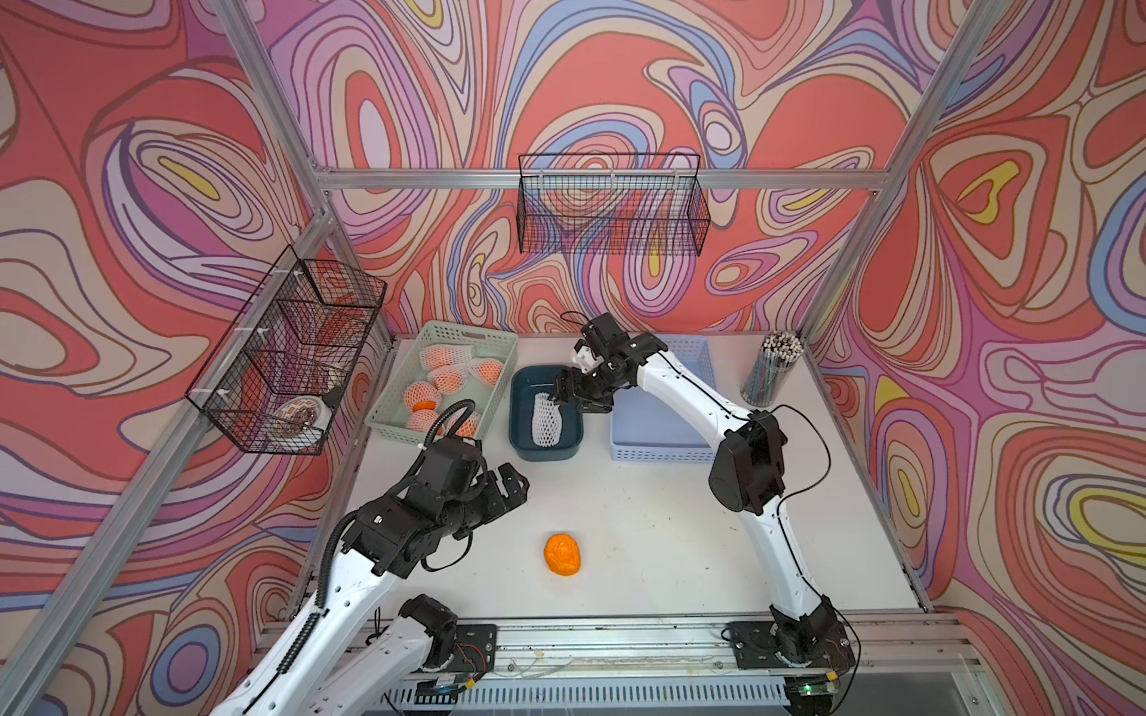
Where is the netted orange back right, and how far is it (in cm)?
(487, 370), 107.1 cm
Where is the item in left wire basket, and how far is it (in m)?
(302, 418), 0.715 m
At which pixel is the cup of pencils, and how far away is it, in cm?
(779, 351), 94.1 cm
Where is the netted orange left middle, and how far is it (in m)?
(419, 391), 1.010 m
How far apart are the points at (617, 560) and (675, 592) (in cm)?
12.0
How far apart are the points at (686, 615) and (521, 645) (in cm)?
29.9
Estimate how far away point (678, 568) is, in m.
0.835
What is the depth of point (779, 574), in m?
0.634
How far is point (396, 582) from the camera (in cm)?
46.8
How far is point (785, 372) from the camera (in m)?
0.981
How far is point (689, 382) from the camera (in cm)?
64.7
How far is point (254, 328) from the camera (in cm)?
70.9
